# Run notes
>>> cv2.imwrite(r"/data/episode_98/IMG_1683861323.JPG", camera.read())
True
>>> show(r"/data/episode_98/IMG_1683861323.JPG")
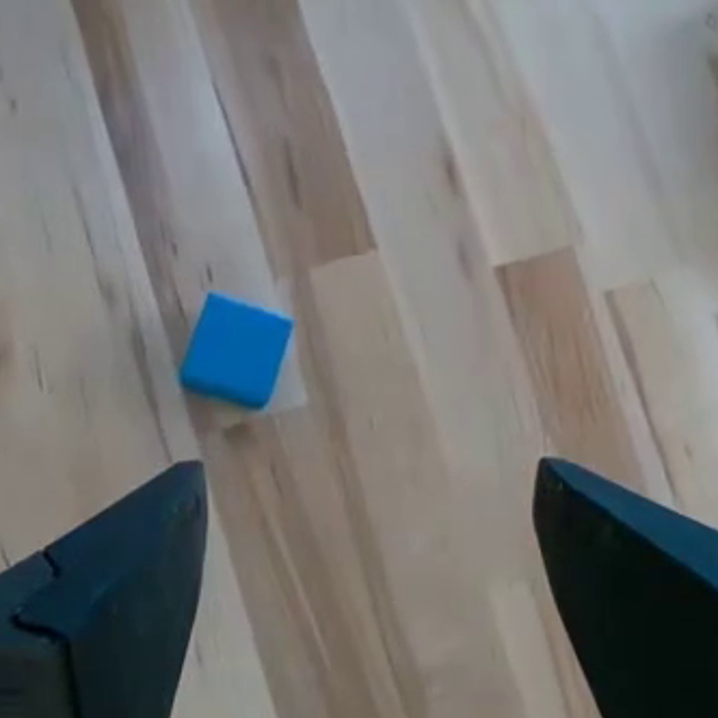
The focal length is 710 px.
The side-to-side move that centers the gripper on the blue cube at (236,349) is 3.6 cm left.
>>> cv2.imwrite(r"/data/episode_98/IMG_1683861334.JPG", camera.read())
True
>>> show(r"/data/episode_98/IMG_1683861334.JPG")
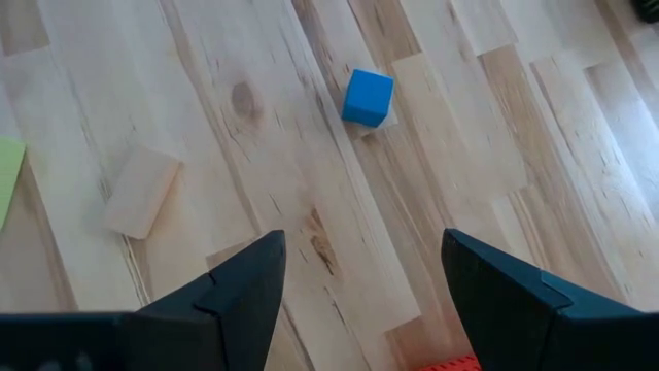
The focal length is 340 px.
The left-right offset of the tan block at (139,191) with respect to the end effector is 14.7 cm left.
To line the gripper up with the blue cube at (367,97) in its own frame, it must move 3.1 cm up.
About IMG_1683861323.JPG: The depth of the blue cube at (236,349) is 23.3 cm.
